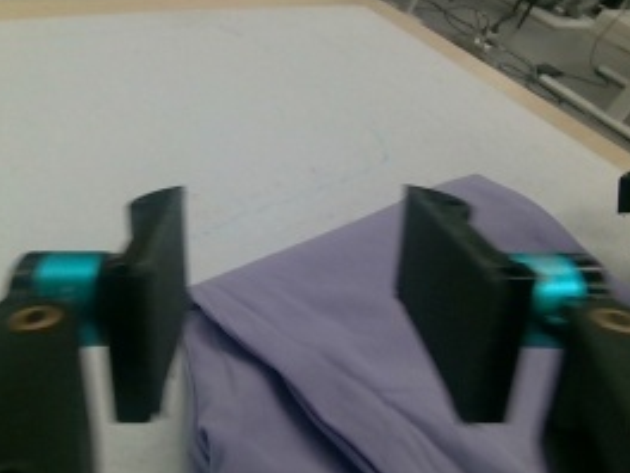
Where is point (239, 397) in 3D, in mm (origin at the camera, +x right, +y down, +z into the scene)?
(-24, 50, 160)

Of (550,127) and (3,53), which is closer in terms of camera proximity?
(3,53)

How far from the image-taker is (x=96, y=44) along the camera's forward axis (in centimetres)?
30.9

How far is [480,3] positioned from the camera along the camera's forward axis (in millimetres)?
3312

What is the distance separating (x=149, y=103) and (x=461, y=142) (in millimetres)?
219

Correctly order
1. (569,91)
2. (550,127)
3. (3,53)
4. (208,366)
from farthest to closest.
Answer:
(569,91), (550,127), (3,53), (208,366)

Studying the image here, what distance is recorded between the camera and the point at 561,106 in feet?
8.11

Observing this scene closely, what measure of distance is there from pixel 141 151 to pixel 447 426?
0.18 meters

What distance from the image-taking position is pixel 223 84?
0.33 meters

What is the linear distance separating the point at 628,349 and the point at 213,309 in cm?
13.4

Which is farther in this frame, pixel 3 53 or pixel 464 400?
pixel 3 53

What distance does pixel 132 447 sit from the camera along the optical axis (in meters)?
0.15

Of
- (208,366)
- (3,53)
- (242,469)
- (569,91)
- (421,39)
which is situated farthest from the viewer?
(569,91)

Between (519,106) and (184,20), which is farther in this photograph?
(519,106)

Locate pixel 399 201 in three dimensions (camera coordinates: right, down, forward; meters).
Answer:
(0.046, -0.019, 0.295)

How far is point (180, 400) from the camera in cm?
16.8

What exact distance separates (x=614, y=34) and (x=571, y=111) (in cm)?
133.5

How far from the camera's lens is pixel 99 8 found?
345 millimetres

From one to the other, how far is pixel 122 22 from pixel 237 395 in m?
0.29

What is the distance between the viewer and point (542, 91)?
8.220 feet

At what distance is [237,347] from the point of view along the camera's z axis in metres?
0.18

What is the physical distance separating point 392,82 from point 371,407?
30.7 cm

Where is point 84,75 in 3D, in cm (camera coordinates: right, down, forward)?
(-13.2, -9.3, 28.1)
